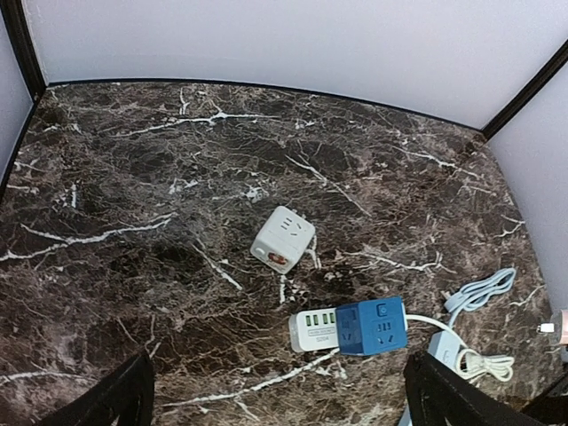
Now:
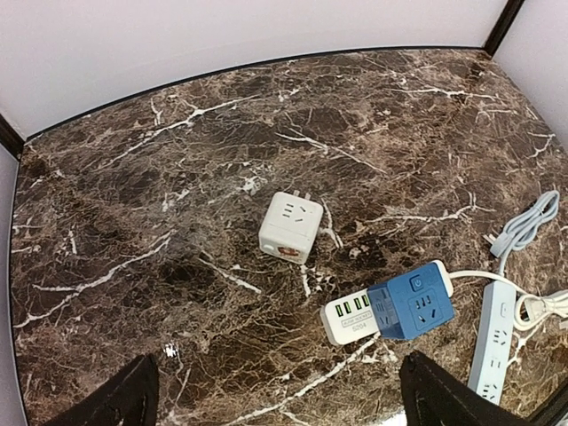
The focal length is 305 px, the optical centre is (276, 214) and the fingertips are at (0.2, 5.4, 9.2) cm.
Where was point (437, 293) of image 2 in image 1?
[396, 322]
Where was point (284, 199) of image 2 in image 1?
[285, 213]
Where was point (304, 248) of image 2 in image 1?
[293, 259]
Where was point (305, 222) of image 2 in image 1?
[298, 237]
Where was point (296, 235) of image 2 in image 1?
[289, 246]
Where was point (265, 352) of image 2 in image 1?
[233, 343]
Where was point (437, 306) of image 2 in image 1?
[395, 333]
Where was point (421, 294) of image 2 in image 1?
[384, 320]
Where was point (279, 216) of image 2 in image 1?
[277, 226]
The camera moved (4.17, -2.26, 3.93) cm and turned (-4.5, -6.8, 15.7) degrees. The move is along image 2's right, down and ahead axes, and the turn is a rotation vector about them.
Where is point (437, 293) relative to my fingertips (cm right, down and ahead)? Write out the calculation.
Same point in image 1: (396, 322)
Lens distortion: significant, but it mostly cancels in the depth
Without the rotation = (396, 322) rotated by (4.5, 6.8, -15.7) degrees = (460, 259)
Parallax in y = 259 - 293 = -34 px
Pixels from centre = 259 - 214 = 45 px
Depth = (focal length * move down - pixels from centre * move ahead) / parallax = (305 * (-2.26) - 45 * 3.93) / (-34) = (-689.3 - 176.85) / (-34) = -866.15 / (-34) = 25.5 cm
Right of the camera: about 15.2 cm
Down from the camera: about 7.5 cm
From the fingertips = (right, down, depth) - fingertips = (15.2, 7.5, 25.5) - (0.2, 5.4, 9.2) = (15.0, 2.1, 16.3) cm
Between the fingers? no
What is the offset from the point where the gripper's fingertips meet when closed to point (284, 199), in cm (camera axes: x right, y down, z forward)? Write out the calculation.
Same point in image 1: (285, 213)
Lens distortion: small
Without the rotation = (285, 213) rotated by (4.5, 6.8, -15.7) degrees = (317, 182)
Parallax in x = 317 - 284 = 33 px
Pixels from centre = 317 - 276 = 41 px
Depth = (focal length * move right - pixels from centre * move ahead) / parallax = (305 * 4.17 - 41 * 3.93) / 33 = (1271.85 - 161.13) / 33 = 1110.72 / 33 = 33.7 cm
Right of the camera = (x - centre x) * depth / focal length = (284 - 276) * 33.7 / 305 = 0.9 cm
Down from the camera = (y - centre y) * depth / focal length = (199 - 214) * 33.7 / 305 = -1.7 cm
From the fingertips = (right, down, depth) - fingertips = (0.9, -1.7, 33.7) - (0.2, 5.4, 9.2) = (0.7, -7.1, 24.5) cm
Between the fingers? no
